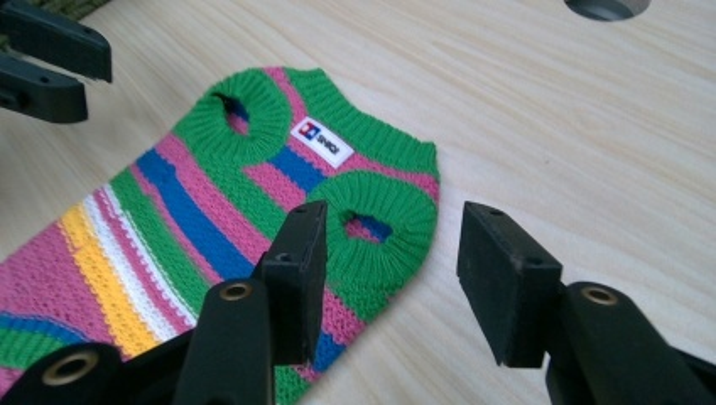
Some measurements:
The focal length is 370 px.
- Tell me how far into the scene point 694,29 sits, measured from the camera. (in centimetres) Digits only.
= 20.7
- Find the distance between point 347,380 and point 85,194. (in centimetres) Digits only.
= 18.8
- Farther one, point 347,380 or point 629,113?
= point 629,113
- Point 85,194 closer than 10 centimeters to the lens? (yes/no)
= no
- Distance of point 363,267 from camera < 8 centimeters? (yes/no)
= no
